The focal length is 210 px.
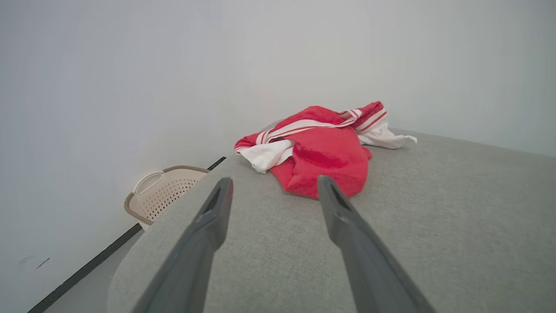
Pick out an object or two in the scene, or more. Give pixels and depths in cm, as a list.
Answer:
- garment (321, 151): 29.7 cm

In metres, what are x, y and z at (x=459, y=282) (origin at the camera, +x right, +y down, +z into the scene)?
(0.169, 0.123, 0.189)

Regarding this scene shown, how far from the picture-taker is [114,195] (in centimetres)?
67.8

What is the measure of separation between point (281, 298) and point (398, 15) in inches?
23.37

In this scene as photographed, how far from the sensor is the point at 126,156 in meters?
0.68

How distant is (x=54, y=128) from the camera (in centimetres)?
51.5

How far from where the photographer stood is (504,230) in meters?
0.22

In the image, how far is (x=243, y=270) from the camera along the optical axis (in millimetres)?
221

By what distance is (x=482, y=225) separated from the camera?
0.23m

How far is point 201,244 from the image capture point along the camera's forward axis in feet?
0.24

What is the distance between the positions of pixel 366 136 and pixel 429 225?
19.1cm

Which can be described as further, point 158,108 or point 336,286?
point 158,108

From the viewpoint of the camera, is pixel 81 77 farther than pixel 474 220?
Yes

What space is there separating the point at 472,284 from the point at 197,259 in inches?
9.97

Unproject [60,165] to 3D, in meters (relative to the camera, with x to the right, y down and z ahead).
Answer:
(-0.571, 0.042, 0.543)

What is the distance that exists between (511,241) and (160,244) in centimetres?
39.4

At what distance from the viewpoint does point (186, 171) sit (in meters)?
0.87

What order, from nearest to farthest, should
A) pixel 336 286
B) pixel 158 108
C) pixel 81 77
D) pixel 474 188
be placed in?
pixel 336 286 < pixel 474 188 < pixel 81 77 < pixel 158 108
